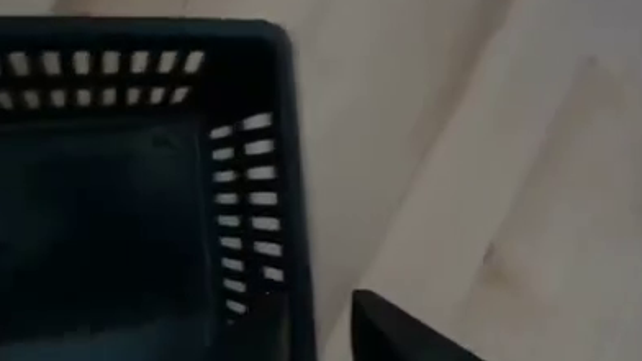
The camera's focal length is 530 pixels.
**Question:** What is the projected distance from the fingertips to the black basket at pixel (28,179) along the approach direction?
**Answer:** Around 5.7 cm forward.

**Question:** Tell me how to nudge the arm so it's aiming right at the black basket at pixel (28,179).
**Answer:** Go 8.5 cm to the left and 1.4 cm up.

